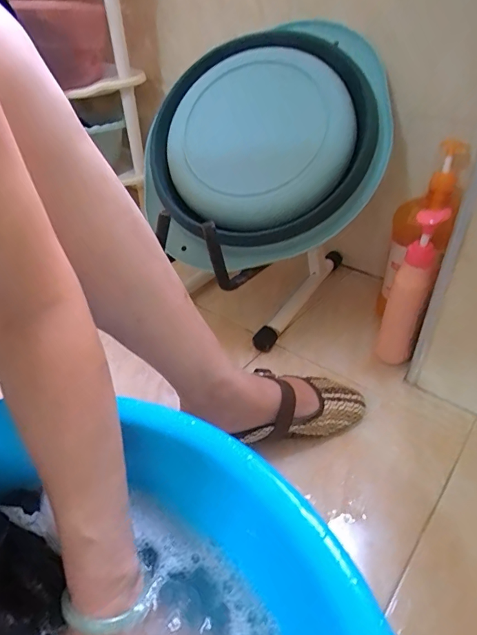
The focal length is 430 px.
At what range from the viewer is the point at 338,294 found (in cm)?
79.7

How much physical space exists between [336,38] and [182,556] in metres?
0.691

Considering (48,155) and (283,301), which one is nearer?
(48,155)

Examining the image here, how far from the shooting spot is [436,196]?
600mm

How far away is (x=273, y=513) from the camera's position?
0.968ft

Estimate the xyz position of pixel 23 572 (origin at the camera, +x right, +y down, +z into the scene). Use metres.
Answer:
(-0.163, 0.193, 0.321)

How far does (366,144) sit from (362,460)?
0.407 metres

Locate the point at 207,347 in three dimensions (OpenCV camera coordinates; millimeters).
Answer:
(-32, 31, 445)

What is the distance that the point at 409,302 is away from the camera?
598 mm

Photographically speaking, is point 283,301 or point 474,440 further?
point 283,301

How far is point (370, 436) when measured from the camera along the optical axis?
541mm

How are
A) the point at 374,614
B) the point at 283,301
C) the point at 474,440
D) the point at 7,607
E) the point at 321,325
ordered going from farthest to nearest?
1. the point at 283,301
2. the point at 321,325
3. the point at 474,440
4. the point at 7,607
5. the point at 374,614

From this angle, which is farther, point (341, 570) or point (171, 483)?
point (171, 483)

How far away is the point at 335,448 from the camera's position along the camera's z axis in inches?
20.66

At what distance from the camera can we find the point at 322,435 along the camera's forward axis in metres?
0.534

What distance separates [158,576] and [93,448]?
0.129m

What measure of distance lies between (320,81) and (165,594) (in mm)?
631

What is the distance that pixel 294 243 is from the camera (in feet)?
1.869

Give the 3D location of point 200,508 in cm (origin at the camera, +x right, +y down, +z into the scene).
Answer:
(-3.2, 16.0, 35.6)

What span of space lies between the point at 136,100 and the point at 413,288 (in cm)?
70.8

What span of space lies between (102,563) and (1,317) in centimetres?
18.6

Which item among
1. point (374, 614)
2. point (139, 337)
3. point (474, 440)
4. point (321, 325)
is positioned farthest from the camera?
point (321, 325)

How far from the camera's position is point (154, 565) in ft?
1.131
